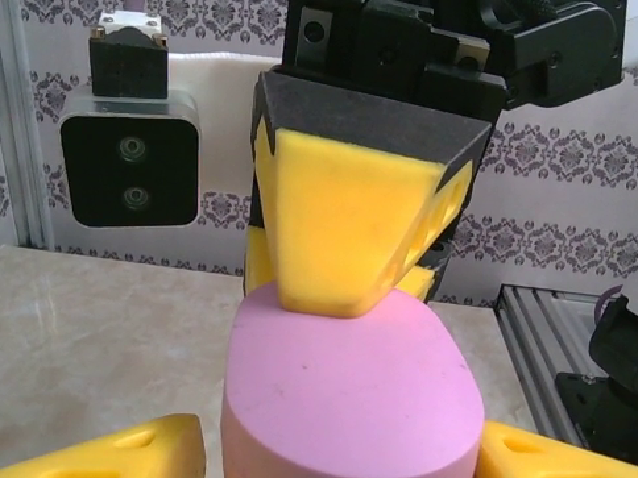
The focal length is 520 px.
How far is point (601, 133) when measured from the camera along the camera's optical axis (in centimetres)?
67.4

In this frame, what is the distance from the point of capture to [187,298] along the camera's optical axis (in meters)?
0.67

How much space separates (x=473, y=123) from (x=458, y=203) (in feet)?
0.07

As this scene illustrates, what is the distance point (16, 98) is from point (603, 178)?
814 millimetres

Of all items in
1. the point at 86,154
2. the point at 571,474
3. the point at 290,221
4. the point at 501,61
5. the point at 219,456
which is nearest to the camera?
the point at 571,474

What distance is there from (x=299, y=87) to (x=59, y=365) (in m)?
0.51

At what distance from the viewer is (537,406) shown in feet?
1.75

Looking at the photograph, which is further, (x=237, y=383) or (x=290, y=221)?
(x=290, y=221)

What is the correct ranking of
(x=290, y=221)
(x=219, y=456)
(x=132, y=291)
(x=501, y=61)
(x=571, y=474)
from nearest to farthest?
(x=571, y=474)
(x=290, y=221)
(x=501, y=61)
(x=219, y=456)
(x=132, y=291)

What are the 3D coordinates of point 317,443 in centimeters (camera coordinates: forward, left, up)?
(6.6, 0.0, -2.6)

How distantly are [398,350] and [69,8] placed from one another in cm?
76.4

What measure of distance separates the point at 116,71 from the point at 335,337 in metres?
0.12

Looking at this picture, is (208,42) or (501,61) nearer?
(501,61)

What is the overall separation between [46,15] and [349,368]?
783 millimetres

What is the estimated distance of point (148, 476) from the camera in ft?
0.22

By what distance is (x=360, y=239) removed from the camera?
96 mm

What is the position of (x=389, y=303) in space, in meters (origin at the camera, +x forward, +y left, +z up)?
(0.100, -0.014, -0.012)

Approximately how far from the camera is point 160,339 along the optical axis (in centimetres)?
58.4

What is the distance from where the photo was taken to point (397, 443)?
2.65 inches

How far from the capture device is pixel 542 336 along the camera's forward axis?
25.63 inches

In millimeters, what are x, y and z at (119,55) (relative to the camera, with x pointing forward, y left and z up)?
(157, 60, 55)

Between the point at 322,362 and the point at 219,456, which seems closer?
the point at 322,362

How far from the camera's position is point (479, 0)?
21.5 cm
